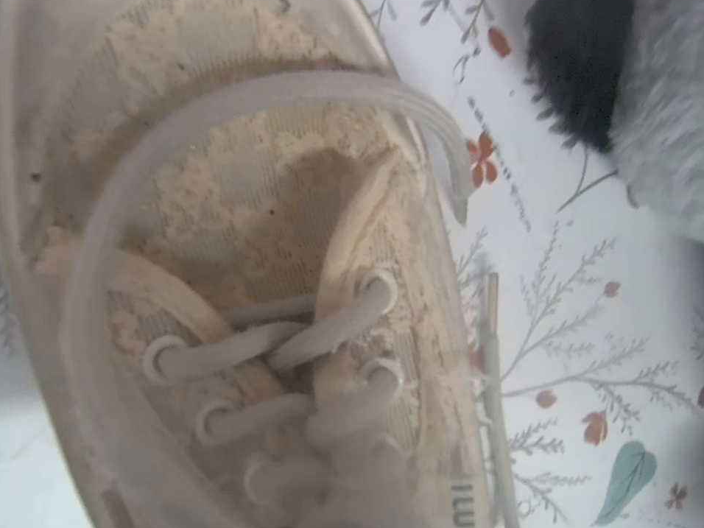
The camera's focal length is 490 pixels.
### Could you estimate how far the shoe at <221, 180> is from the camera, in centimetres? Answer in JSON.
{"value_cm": 11.2}

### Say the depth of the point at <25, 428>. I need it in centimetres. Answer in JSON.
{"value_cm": 11.5}

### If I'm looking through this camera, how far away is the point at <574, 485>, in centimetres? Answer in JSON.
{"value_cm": 17.2}

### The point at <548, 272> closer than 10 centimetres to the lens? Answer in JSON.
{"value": false}

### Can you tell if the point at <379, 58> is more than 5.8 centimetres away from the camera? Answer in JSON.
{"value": true}

